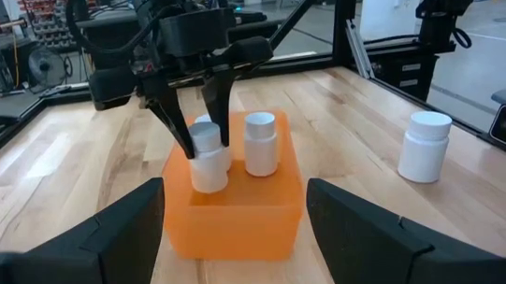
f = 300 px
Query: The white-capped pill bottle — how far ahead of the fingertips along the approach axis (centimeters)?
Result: 19.3 cm.
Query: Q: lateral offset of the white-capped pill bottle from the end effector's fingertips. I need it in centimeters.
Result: 1.2 cm left.
